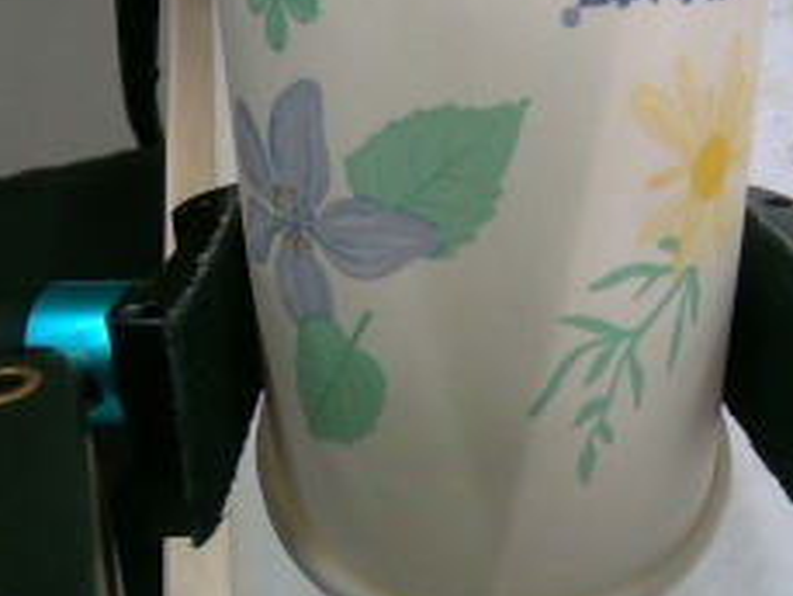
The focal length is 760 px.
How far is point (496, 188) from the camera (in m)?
0.07
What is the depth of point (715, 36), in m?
0.07
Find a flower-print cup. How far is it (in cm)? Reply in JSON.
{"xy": [489, 19], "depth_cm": 6.2}
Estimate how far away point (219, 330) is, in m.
0.08
